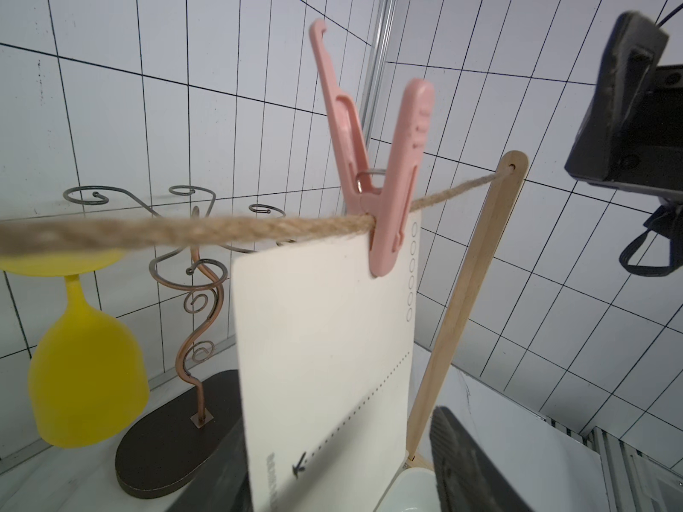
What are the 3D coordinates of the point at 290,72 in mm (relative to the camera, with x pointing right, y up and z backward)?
(-94, 319, -534)

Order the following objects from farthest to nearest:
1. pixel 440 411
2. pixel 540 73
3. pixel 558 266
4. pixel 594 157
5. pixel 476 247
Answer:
pixel 558 266
pixel 540 73
pixel 476 247
pixel 594 157
pixel 440 411

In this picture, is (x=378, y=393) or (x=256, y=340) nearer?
(x=256, y=340)

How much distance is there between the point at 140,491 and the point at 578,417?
802 mm

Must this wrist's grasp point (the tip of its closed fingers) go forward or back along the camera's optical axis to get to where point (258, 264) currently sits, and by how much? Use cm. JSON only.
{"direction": "back", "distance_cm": 3.0}

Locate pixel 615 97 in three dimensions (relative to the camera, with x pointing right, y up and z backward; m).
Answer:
(0.125, 0.068, -0.132)

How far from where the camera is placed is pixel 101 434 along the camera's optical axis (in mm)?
251

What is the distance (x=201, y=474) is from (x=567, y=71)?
0.704 metres

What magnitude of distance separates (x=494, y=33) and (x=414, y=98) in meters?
0.645

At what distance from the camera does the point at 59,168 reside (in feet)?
1.080

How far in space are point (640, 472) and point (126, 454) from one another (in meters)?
0.860

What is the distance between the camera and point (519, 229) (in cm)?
59.6

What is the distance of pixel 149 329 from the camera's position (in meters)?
0.497

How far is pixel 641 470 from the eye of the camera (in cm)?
53.2

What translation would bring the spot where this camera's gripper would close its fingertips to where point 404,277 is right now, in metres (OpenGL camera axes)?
(0.030, 0.041, -0.043)

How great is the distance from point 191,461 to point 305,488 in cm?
39.8

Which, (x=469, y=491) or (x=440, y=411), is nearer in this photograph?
(x=469, y=491)

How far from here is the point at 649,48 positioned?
0.132 metres

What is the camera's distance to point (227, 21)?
1.364 feet

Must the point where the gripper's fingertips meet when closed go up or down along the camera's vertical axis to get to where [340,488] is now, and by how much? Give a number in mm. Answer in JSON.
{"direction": "down", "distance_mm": 36}

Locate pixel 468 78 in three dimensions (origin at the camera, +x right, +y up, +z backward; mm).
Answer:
(260, 340, -591)

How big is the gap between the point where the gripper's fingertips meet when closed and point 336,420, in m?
0.011

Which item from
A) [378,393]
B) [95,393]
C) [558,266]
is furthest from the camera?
[558,266]

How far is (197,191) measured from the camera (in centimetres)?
47.8

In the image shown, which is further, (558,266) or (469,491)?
(558,266)

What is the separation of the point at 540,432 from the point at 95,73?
88.2 cm

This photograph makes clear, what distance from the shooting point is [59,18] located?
289 millimetres
